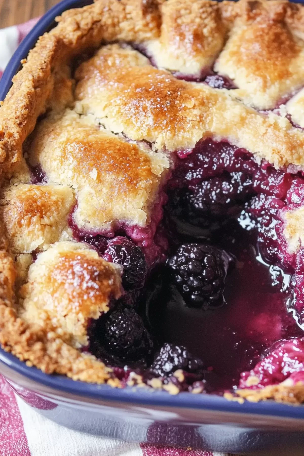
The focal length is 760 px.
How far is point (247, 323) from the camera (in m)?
0.280
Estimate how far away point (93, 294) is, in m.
0.249
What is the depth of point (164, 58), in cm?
30.7
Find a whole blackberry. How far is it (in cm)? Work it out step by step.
Pixel: (200, 274)
Edge pixels: (191, 244), (210, 307)
Size in pixels = sqrt((210 - 191)**2 + (307 - 244)**2) = 66 px
True size ~ 2.4 cm
Distance = focal length * true size / size in pixels = 760 * 2.4 / 66 = 27.6 cm
